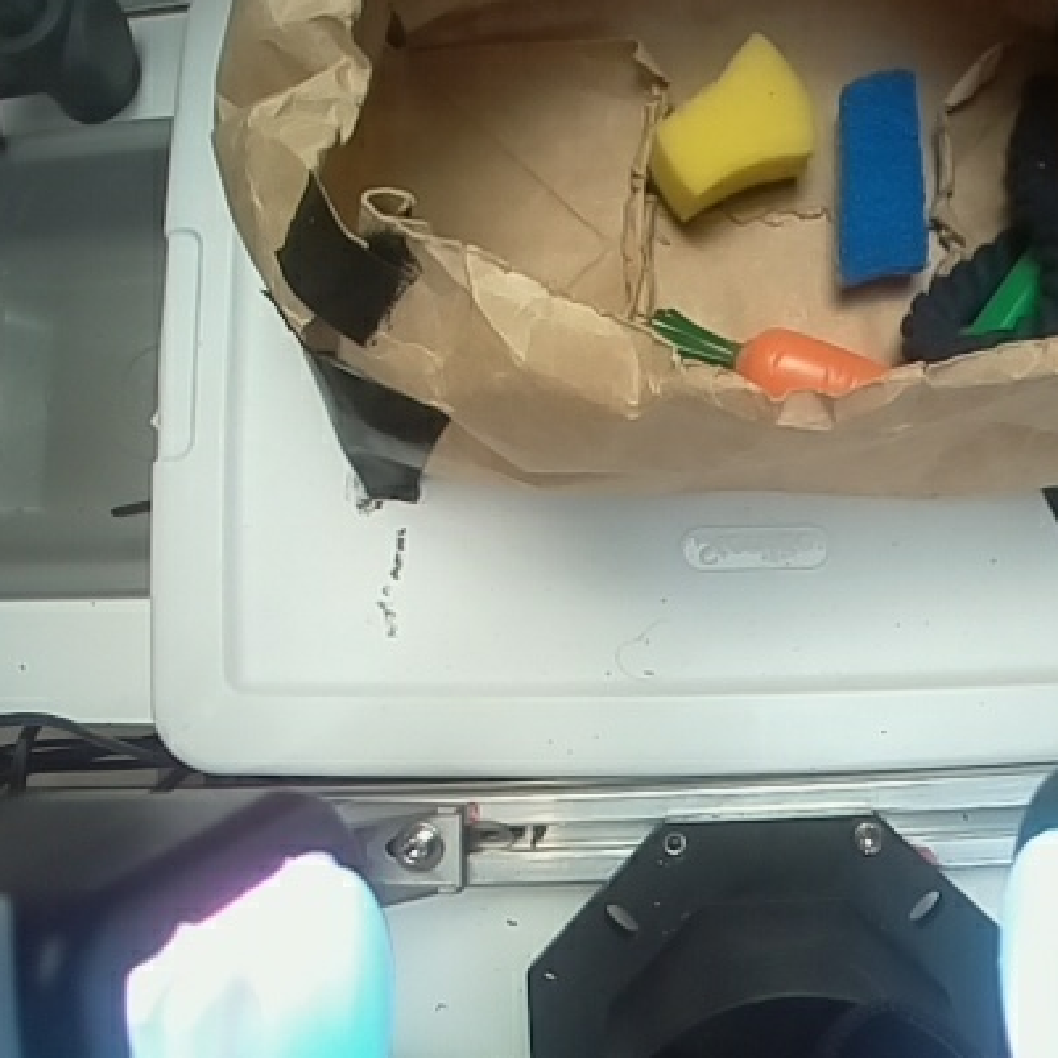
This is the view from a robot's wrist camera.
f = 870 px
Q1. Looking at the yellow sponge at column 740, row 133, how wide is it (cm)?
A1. 3.5 cm.

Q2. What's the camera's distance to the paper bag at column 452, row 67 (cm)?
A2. 30.3 cm.

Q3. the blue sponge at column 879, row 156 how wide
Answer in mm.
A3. 27 mm.

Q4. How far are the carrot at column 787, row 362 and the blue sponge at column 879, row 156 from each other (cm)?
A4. 7.5 cm.

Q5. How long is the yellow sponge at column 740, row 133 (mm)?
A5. 58 mm.

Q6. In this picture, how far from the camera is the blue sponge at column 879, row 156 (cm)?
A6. 27.8 cm.

